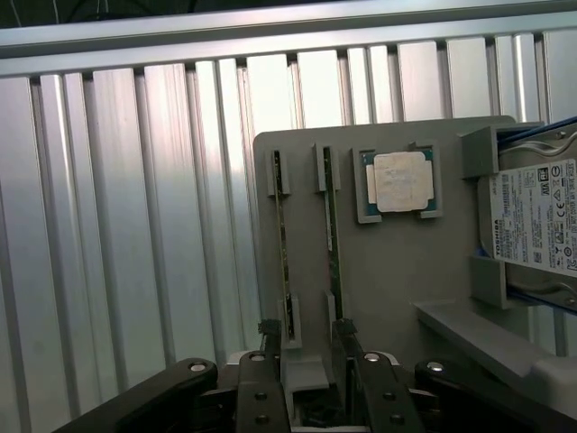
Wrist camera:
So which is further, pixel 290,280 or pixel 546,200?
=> Pixel 290,280.
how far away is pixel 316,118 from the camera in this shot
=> About 28.0 centimetres.
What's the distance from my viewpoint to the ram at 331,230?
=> About 26.1 centimetres.
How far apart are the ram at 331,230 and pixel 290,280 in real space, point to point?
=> About 5.0 centimetres.
